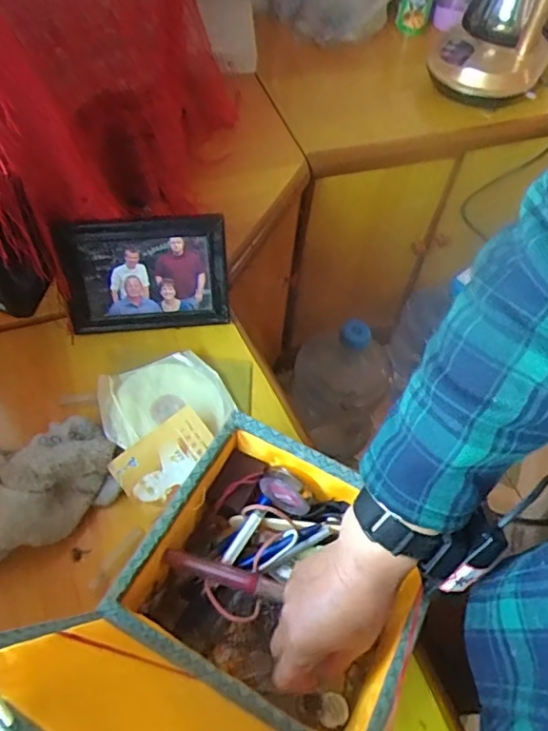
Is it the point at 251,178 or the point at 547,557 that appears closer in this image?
the point at 547,557

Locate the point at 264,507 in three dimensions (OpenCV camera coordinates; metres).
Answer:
(-0.009, 0.123, 0.473)

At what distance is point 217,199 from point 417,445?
602mm

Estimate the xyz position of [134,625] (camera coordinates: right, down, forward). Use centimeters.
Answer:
(-9.8, 18.3, 38.6)

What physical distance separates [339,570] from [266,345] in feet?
2.896

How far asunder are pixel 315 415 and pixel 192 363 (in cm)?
57.7

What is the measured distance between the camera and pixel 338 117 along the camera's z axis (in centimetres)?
124.2

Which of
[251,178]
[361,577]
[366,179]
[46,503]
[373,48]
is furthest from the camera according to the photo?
[373,48]

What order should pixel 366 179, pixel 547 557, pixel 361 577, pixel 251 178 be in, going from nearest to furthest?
pixel 547 557
pixel 361 577
pixel 251 178
pixel 366 179

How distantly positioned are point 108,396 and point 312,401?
24.66 inches

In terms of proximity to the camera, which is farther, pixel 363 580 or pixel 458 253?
pixel 458 253

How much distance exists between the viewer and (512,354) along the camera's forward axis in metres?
0.303

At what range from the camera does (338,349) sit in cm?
111.8

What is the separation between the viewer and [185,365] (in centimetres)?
62.0

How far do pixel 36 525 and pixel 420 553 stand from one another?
32.6 cm

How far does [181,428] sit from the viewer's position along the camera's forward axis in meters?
0.564

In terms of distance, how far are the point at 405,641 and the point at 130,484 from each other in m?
0.288

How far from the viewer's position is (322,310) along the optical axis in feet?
4.182

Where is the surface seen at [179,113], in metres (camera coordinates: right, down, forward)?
(-0.147, -0.392, 0.856)

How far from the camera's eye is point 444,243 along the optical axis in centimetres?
123.4

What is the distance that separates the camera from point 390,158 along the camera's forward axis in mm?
991

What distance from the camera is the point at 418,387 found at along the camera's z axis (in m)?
0.349

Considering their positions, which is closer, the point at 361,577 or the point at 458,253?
the point at 361,577
